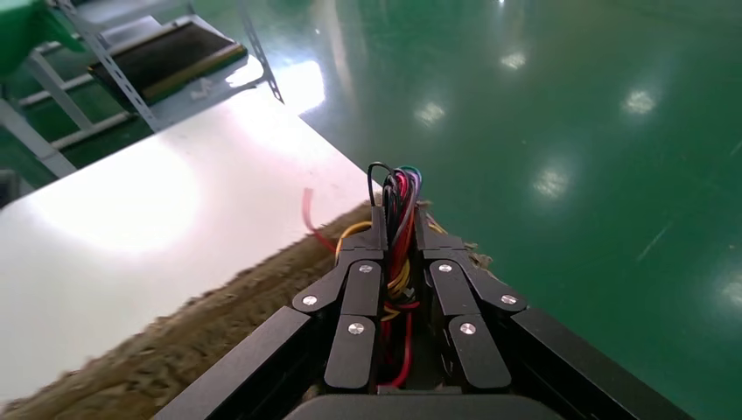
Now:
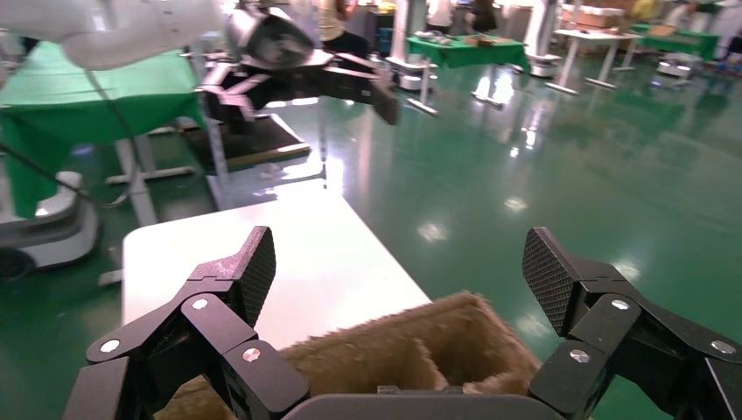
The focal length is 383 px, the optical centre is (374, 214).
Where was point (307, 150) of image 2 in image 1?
[242, 50]
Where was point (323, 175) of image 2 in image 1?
[268, 75]
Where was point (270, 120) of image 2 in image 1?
[194, 26]
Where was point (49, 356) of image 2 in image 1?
hidden
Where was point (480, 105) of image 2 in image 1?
out of view
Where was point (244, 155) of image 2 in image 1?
[167, 77]
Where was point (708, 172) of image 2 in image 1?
out of view
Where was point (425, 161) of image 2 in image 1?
[395, 30]
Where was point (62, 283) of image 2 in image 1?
hidden
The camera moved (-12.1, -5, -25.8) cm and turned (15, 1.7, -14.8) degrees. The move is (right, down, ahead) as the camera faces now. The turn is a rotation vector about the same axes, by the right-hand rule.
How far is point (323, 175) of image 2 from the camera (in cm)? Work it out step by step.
In image 1: (268, 75)
Lens distortion: small
Corrected for the turn = (268, 75) rotated by (-15, -1.7, 14.8) degrees = (287, 157)
Shift in x = 287 − 323 = -36 px
Pixels from centre = 287 − 374 = -87 px
Depth = (focal length × move right − pixels from centre × move ahead) ÷ shift = (383 × (-12.1) − (-87) × (-25.8)) ÷ (-36) = (-4634.3 − 2244.6) ÷ (-36) = -6878.9 ÷ (-36) = 191.1 cm
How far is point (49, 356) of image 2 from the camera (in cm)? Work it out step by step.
In image 1: hidden, so can't triangulate
Estimated depth ≈ 139.2 cm
